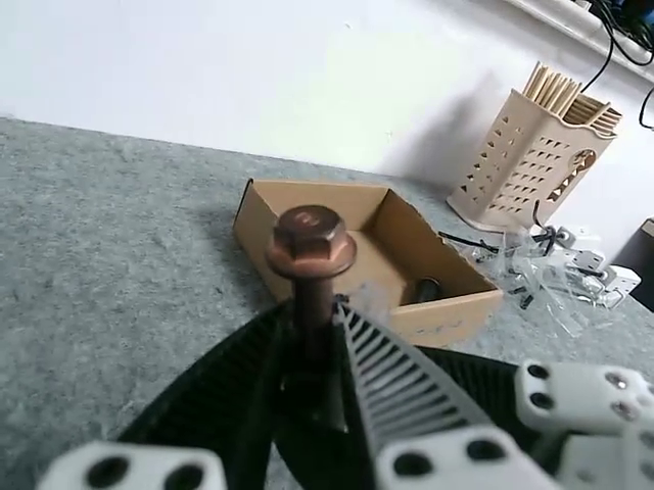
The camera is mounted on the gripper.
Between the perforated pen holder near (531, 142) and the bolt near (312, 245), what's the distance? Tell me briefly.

Around 487mm, point to point.

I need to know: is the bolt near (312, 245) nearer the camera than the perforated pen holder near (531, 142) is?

yes

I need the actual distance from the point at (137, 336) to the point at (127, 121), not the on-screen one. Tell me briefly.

I get 258mm.

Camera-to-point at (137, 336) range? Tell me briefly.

260mm from the camera.

